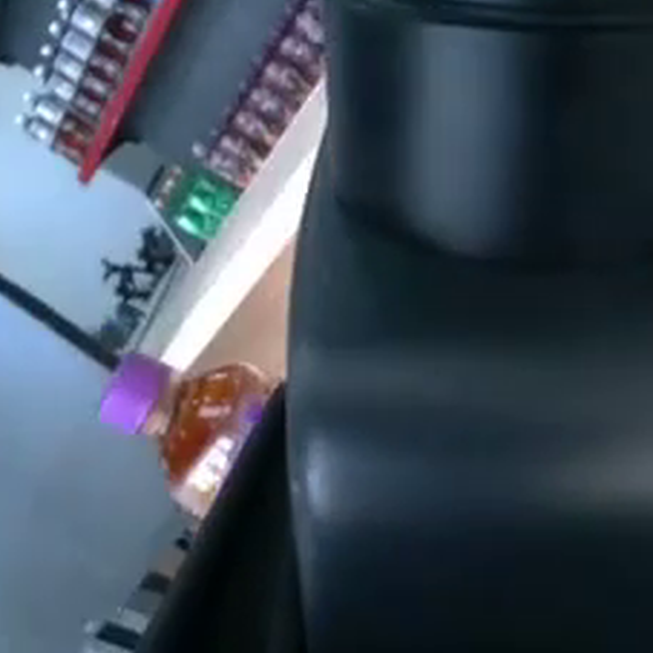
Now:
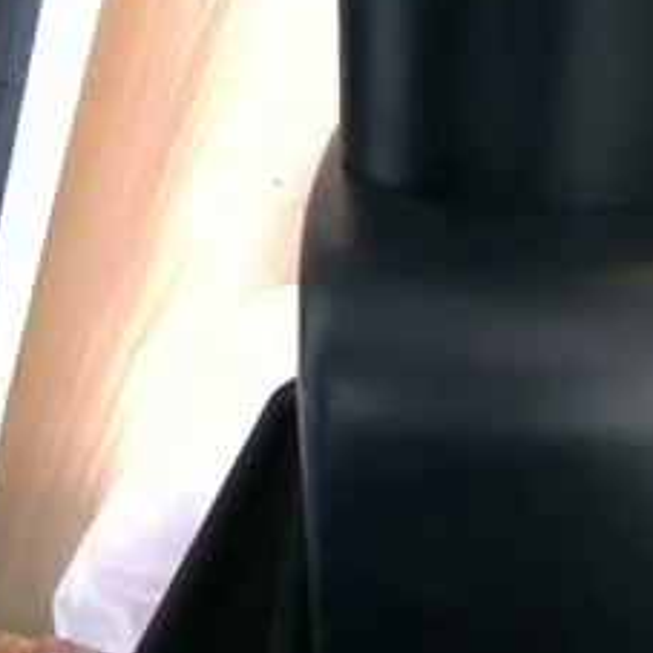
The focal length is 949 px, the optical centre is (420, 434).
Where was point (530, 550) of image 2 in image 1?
on the gripper
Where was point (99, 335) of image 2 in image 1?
hidden
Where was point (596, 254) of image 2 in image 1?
on the gripper
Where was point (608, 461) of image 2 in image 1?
on the gripper
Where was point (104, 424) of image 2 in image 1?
hidden
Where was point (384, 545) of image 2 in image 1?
on the gripper
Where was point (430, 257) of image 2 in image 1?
on the gripper
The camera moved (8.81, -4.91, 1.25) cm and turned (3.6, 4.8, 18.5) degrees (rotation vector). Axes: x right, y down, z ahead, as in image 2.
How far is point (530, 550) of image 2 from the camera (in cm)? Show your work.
Match in image 1: it moves with the camera, so can't triangulate
Depth ≈ 6.5 cm
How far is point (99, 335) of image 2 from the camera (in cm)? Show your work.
Match in image 1: hidden, so can't triangulate
Depth ≈ 59.4 cm
